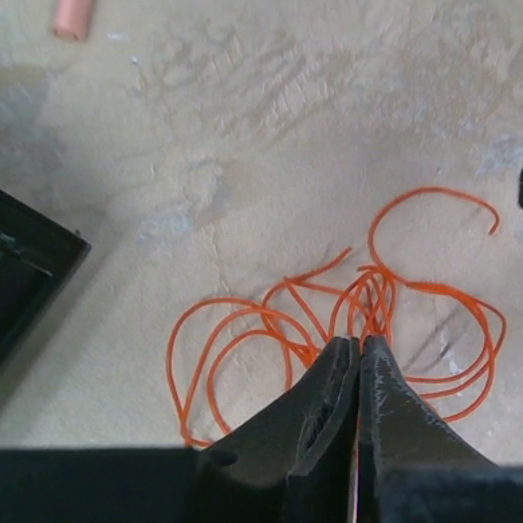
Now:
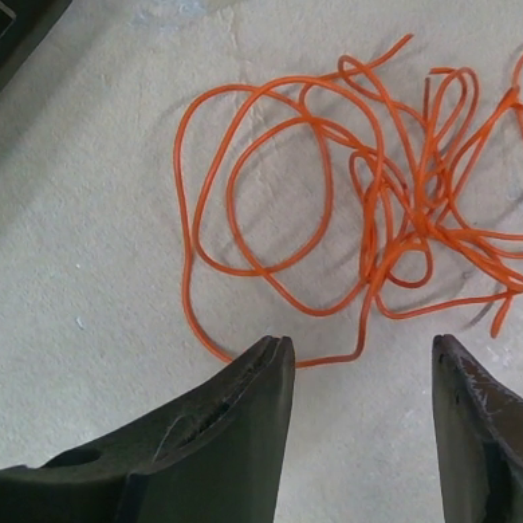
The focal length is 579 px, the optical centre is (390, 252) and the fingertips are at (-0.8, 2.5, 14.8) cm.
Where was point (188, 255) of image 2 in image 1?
[181, 433]
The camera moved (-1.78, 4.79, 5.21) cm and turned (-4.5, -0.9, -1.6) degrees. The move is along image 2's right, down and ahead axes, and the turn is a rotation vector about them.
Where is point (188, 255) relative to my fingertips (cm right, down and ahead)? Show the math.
Same point in image 1: (181, 433)
Lens distortion: small
Corrected for the turn = (181, 433) rotated by (4.5, 0.9, 1.6) degrees = (191, 378)
Disparity in y = 378 − 255 = 123 px
Pixels from centre = 378 − 252 = 126 px
Depth = (focal length × move down − pixels from centre × move ahead) ÷ disparity = (579 × 4.79 − 126 × 5.21) ÷ 123 = (2773.41 − 656.46) ÷ 123 = 2116.95 ÷ 123 = 17.2 cm
Right of the camera = (x − centre x) × depth ÷ focal length = (188 − 390) × 17.2 ÷ 579 = -6.0 cm
Down from the camera = (y − centre y) × depth ÷ focal length = (255 − 252) × 17.2 ÷ 579 = 0.1 cm
From the fingertips = (right, down, depth) − fingertips = (-6.0, 0.1, 17.2) − (-0.8, 2.5, 14.8) = (-5.2, -2.4, 2.4) cm
Between the fingers? no
